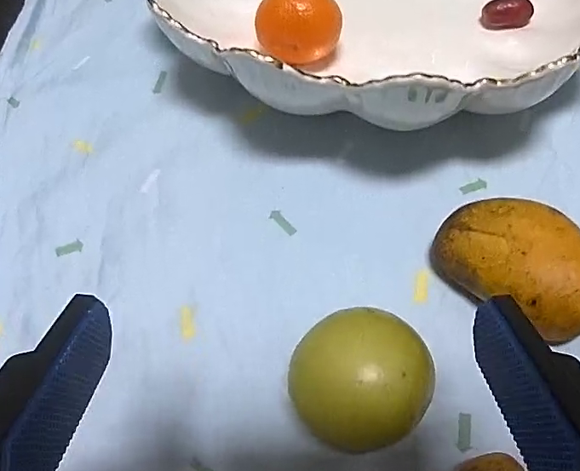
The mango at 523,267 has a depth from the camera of 178 mm.
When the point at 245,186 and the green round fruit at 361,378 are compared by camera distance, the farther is the point at 245,186.
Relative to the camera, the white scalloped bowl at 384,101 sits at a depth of 194 mm.
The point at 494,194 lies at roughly 229 mm from the camera.
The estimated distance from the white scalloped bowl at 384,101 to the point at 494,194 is 76 mm.
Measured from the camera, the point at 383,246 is 223 mm away.
